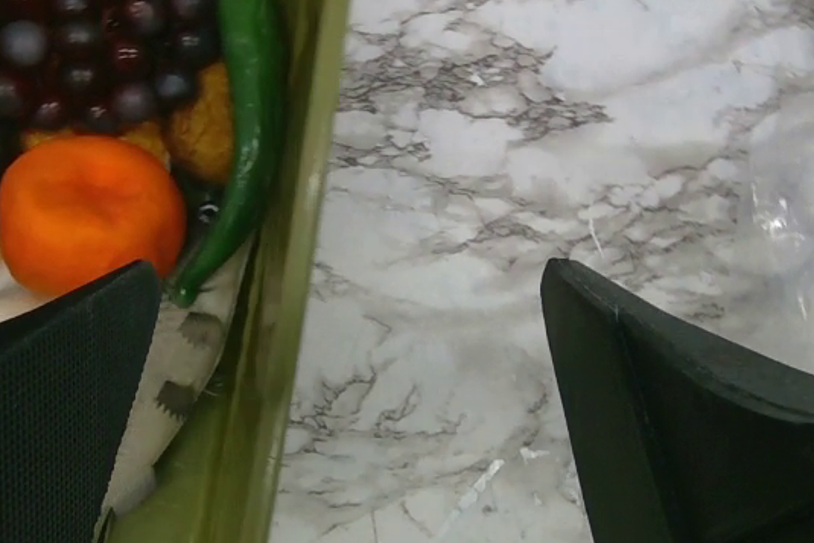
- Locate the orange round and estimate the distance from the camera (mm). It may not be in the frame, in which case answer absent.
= (89,210), 248 millimetres
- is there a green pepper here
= Yes.
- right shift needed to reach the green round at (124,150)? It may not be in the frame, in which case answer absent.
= absent
